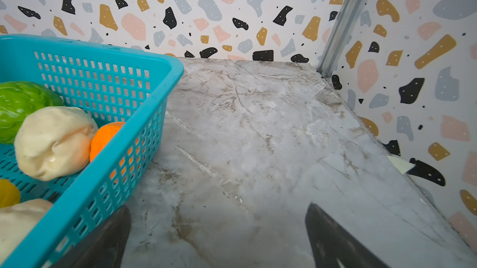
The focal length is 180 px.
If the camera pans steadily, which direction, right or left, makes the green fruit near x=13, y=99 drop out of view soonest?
Right.

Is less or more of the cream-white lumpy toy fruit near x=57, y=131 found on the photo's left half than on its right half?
More.

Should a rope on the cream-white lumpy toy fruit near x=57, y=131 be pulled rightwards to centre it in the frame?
Yes.

